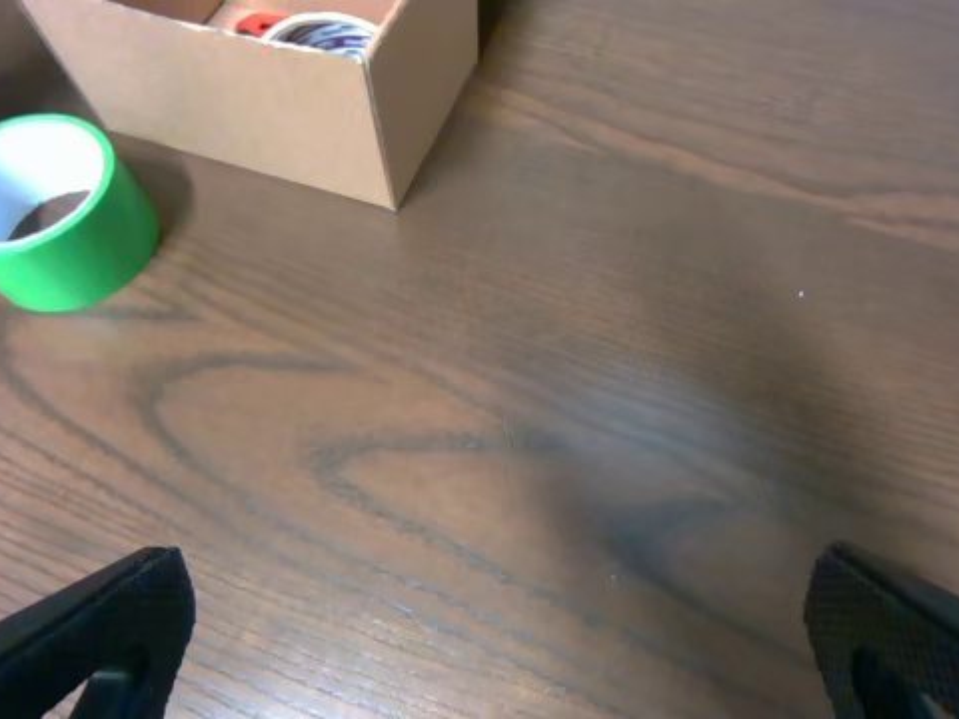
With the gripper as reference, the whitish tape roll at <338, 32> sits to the left.
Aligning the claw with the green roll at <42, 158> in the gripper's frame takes 24.1 cm to the left and 2.5 cm up.
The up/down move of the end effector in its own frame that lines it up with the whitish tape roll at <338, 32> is 8.7 cm up.
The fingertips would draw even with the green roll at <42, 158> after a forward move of 27.9 cm.
